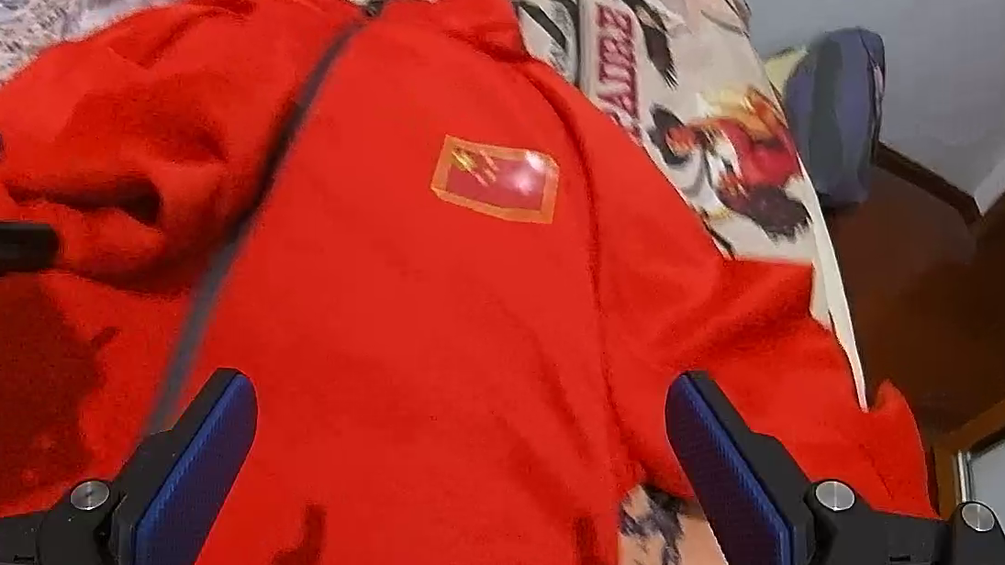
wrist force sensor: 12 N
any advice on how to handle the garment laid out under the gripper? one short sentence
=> Pinch a fold of the fabric gently and lift slowly so it doesn't snag or bunch up.
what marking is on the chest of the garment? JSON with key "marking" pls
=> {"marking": "a four-sided patch with an orange-yellow border and a darker red centre"}
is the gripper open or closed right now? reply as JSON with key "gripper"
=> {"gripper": "open"}
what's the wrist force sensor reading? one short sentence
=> The wrist force sensor reads 12 N.
Which one is deeper in the image, the badge at (496, 178) or the thing at (836, 109)? Reply in plain English.
=> the thing at (836, 109)
What's the physical length of the badge at (496, 178)? Round it. Reply in plain English.
=> Approximately 6 cm.
Where along the depth axis is the jacket at (437, 338), counting from the camera? Round it. Reply in plain English.
=> Depth: 23 cm.
